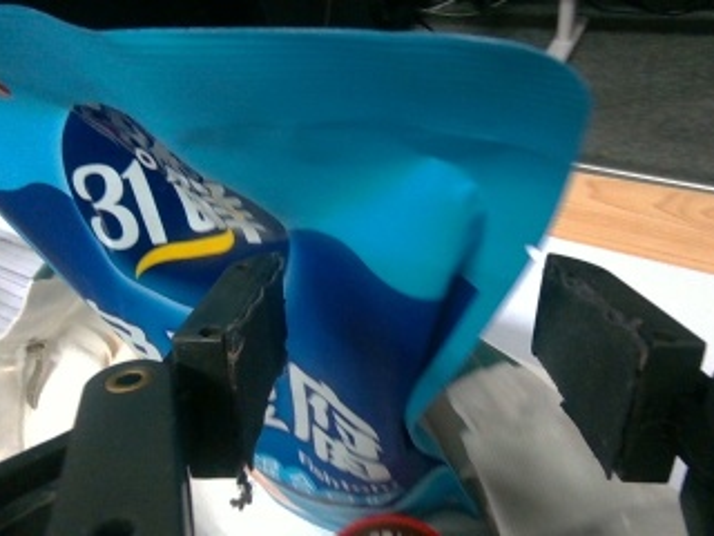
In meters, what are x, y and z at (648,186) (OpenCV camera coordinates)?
(0.222, -0.062, 0.364)

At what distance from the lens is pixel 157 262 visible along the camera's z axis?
132 millimetres

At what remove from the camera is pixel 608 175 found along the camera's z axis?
1.261ft

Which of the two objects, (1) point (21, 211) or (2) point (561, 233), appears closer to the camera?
(1) point (21, 211)

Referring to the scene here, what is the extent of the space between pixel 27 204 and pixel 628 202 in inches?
14.66

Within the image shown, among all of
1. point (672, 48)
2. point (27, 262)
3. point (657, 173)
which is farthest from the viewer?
point (672, 48)

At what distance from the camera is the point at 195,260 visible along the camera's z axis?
12.8 cm

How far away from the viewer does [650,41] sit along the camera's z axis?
56.51 inches

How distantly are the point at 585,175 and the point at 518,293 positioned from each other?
14.0cm

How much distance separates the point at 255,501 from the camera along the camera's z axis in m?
0.272

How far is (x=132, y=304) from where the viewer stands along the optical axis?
0.469ft

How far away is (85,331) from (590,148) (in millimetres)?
1268

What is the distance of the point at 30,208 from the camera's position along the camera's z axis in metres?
0.138

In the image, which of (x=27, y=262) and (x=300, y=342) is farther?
(x=27, y=262)

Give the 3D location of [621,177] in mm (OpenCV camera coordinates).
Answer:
(210, -72, 381)

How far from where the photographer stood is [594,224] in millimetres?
355

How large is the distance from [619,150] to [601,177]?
96.6cm
